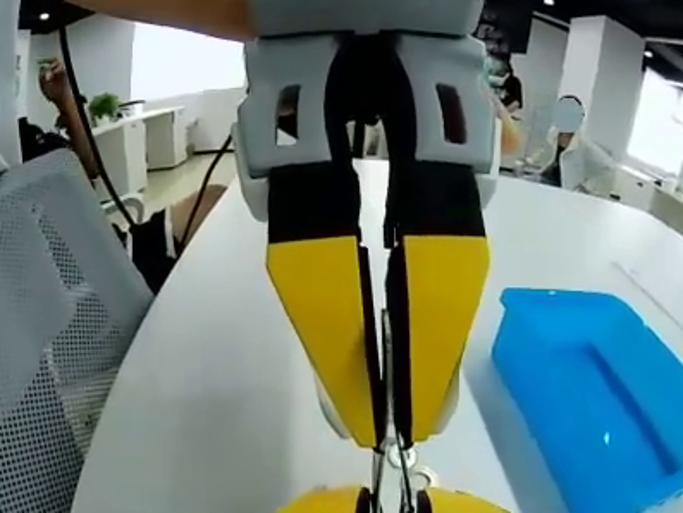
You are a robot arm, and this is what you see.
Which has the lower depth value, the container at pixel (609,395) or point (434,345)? point (434,345)
